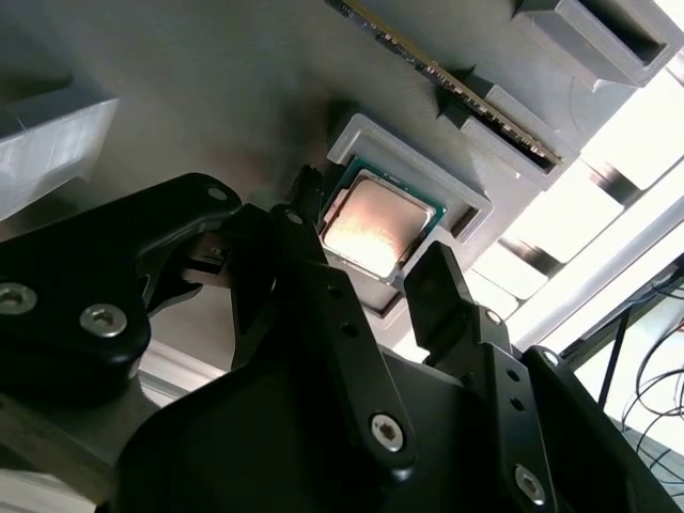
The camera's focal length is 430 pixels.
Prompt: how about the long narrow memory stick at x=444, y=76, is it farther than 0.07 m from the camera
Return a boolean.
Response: true

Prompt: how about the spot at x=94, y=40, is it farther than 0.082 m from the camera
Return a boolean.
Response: true

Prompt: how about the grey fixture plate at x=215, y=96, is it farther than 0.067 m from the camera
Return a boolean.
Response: true

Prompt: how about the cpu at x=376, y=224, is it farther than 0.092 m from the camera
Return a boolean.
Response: true

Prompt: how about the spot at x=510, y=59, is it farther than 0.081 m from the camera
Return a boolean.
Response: true

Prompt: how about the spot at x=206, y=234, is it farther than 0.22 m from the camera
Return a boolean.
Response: false

